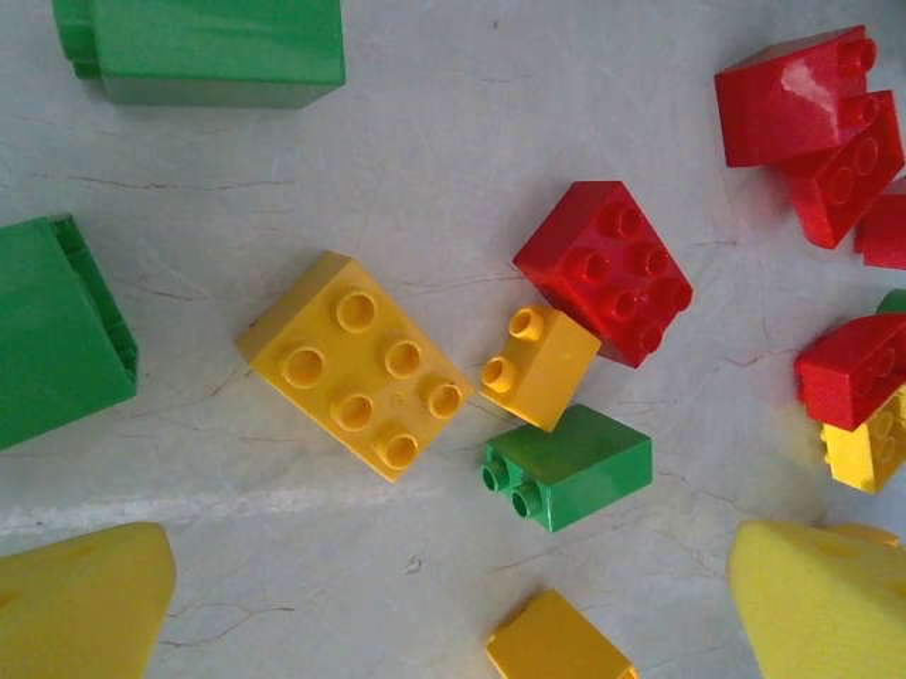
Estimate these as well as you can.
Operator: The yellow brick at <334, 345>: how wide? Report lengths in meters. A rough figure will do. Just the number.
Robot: 0.03
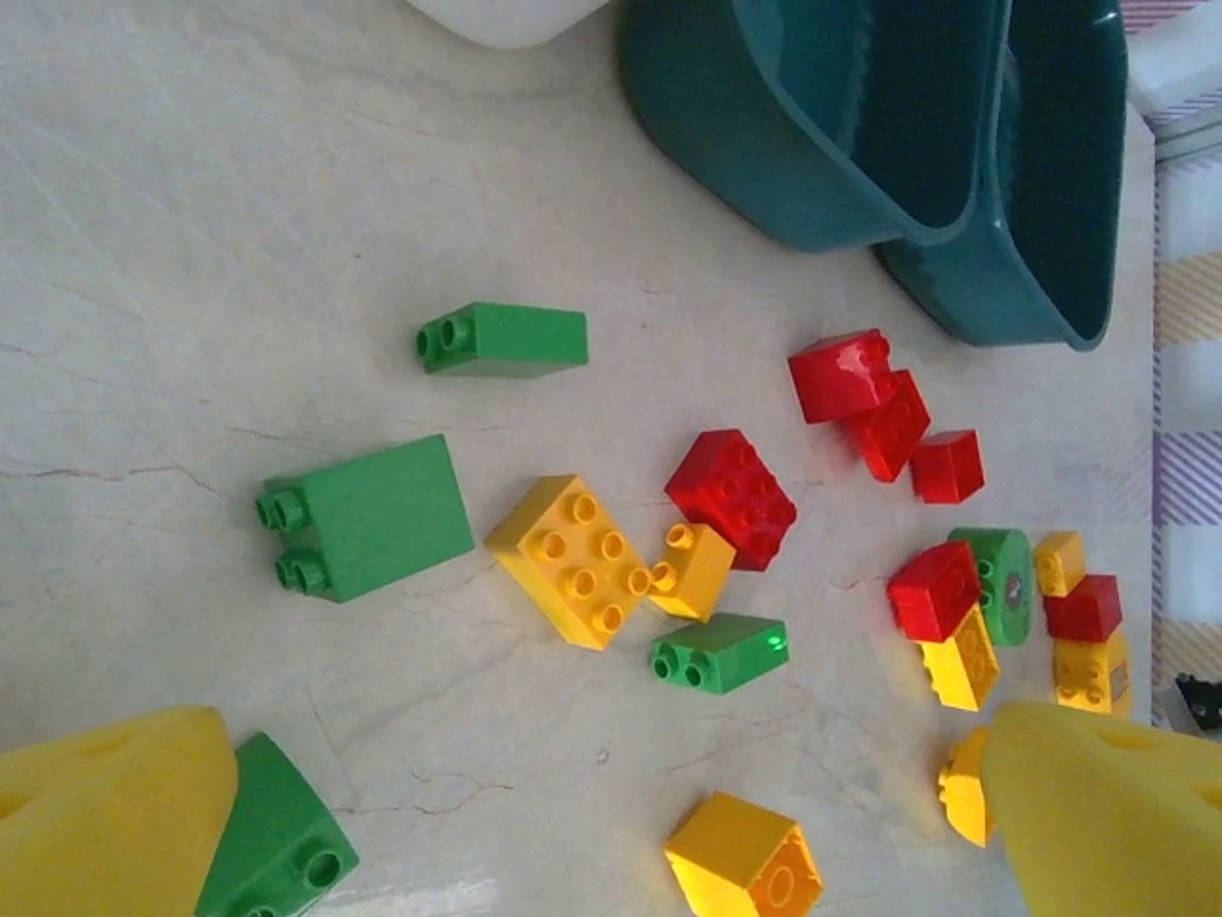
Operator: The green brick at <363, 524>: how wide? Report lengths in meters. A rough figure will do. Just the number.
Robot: 0.03
